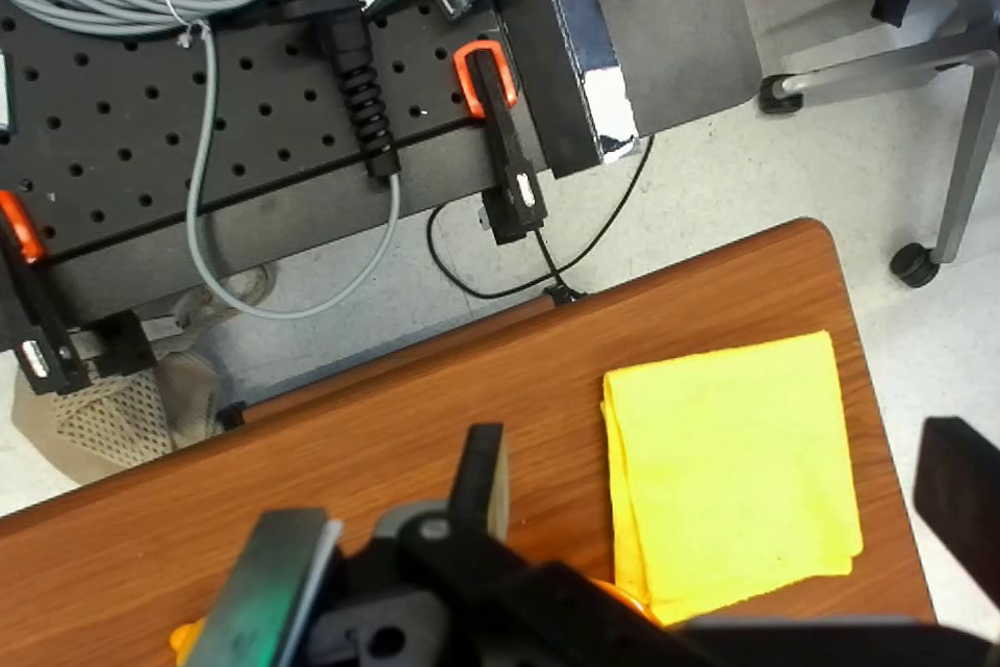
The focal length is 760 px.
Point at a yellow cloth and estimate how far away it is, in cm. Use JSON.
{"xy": [733, 487], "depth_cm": 46.5}
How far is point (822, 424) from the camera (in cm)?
46.7
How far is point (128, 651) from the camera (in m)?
0.42
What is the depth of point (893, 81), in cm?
124.4
